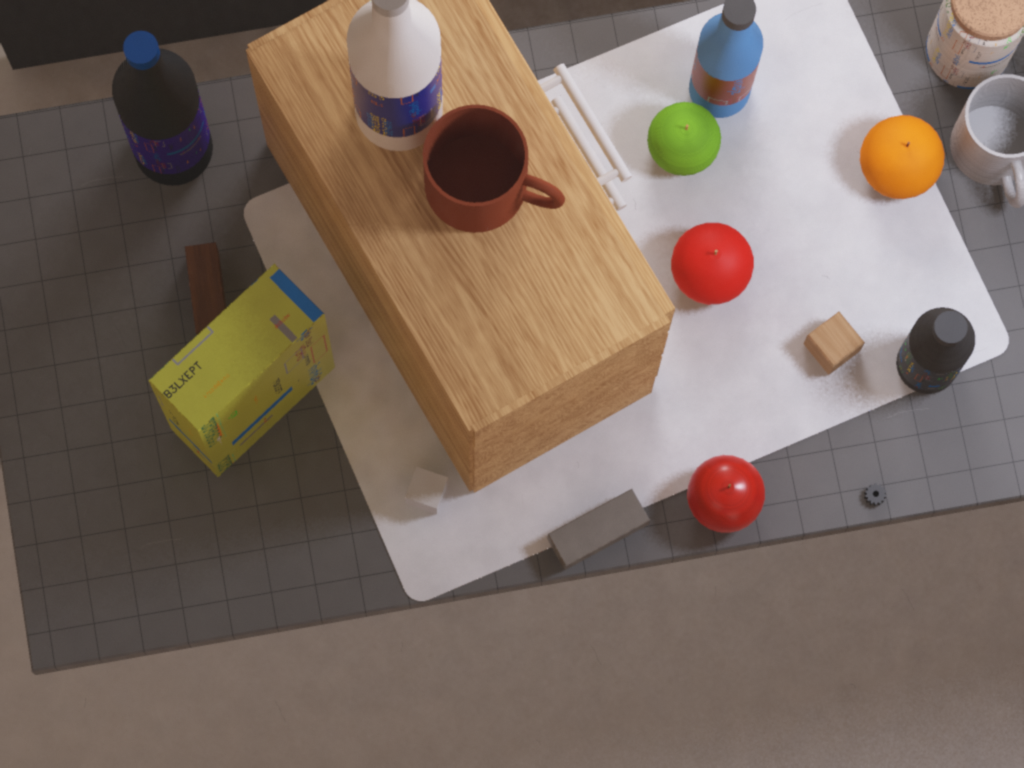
Q: how far away is the mug located at (480, 170) from the camera in this shot
A: Somewhere near 8.8ft.
Q: Estimate how far from the lens the gear located at (875, 490) is.
A: Maybe 9.5ft.
Q: 25ft — is point (774, 557) closer than that to the camera?
A: yes
